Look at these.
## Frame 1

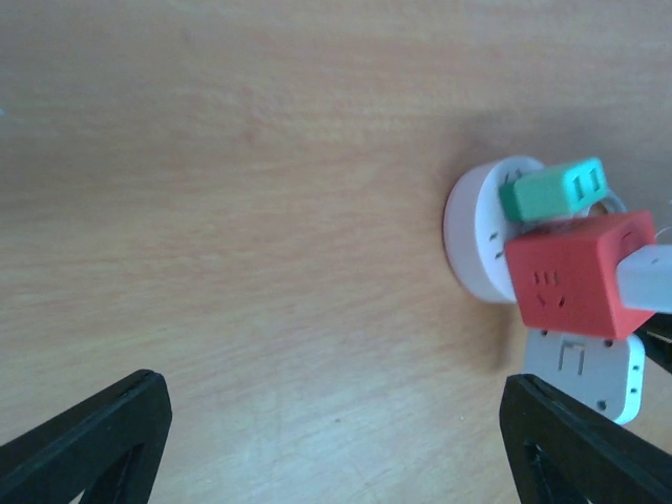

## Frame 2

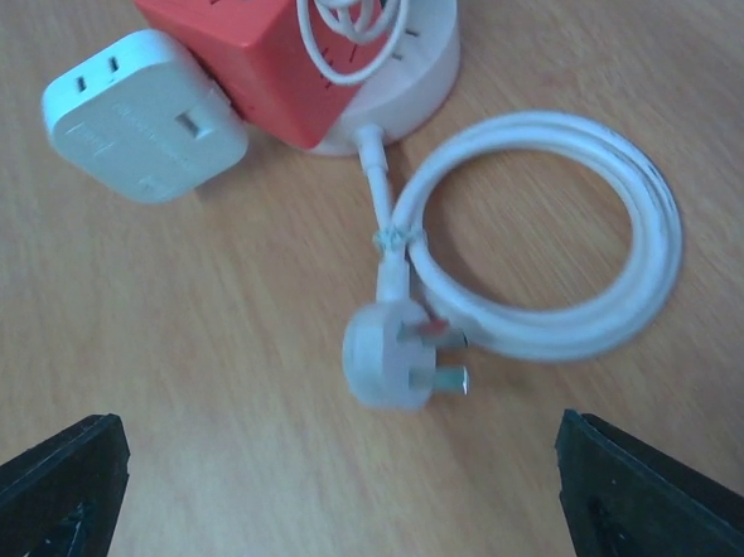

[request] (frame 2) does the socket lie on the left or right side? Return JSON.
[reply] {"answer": "left"}
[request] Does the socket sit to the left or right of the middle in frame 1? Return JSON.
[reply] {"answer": "right"}
